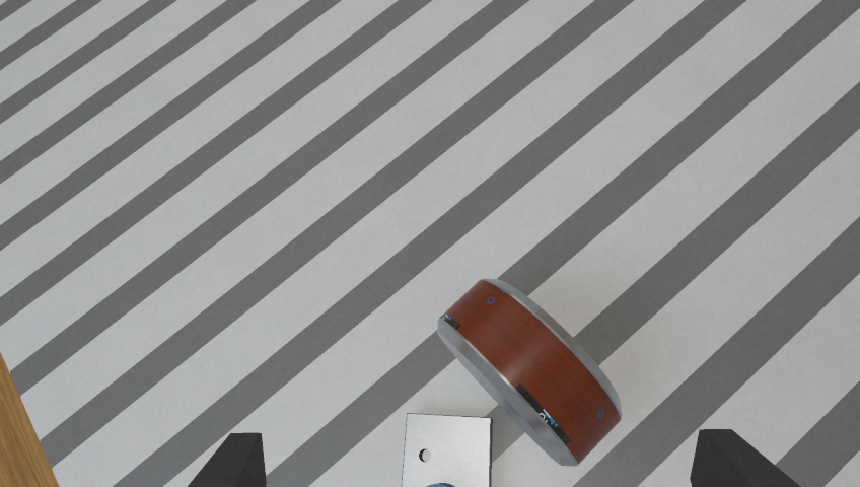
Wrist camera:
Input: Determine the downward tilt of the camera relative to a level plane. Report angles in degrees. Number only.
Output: 66
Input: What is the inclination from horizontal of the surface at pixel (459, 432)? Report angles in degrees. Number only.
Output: 0
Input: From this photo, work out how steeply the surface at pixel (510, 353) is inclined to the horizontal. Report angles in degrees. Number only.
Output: 4
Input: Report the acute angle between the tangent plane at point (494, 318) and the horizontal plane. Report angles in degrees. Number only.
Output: 25
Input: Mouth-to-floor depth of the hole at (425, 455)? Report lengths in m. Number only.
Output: 0.01
